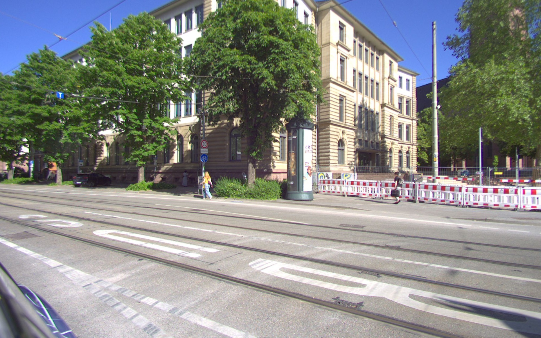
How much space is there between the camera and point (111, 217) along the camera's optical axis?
9.45m

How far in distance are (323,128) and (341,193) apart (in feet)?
42.6

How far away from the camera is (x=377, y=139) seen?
40.4 meters

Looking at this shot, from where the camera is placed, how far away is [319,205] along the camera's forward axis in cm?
1401

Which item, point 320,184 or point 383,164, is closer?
point 320,184

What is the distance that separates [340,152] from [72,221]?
28.5 metres

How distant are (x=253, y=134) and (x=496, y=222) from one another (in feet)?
41.4

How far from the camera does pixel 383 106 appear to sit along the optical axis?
40.8 m

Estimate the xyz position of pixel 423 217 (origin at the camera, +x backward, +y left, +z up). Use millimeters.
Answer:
(-10346, -5795, -1773)

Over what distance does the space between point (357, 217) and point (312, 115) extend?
6.93 m

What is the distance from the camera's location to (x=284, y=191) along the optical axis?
17.8m

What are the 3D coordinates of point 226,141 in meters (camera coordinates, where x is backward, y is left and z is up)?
(-26.01, 3.71, 2.36)

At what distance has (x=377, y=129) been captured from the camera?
4080cm

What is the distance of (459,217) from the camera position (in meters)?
10.3

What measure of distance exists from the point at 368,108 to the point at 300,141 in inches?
1038

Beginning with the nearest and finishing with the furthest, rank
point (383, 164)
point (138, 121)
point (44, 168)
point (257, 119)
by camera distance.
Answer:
point (257, 119), point (138, 121), point (383, 164), point (44, 168)

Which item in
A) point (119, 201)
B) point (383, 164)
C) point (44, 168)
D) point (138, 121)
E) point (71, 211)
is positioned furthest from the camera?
point (44, 168)

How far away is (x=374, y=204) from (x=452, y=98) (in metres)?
15.7

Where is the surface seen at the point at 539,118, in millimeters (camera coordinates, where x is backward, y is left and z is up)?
(-24856, -24131, 4300)

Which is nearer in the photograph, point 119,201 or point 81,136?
point 119,201

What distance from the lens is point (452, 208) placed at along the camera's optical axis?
1405cm

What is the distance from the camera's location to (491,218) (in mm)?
9547

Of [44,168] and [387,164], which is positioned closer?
[387,164]
